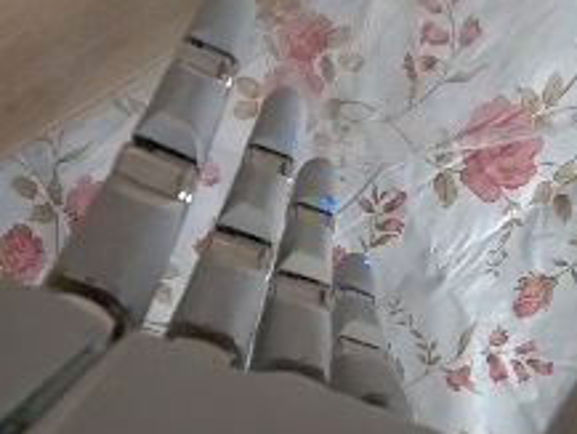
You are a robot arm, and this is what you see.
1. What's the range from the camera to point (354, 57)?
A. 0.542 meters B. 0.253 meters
A
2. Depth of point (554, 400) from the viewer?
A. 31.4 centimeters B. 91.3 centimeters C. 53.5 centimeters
C
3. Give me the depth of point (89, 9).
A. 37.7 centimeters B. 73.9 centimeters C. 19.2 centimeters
A
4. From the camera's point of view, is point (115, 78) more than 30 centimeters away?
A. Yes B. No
A
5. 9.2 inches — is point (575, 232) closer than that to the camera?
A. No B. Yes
A
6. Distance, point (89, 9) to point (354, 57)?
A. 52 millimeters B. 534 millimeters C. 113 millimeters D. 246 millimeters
D
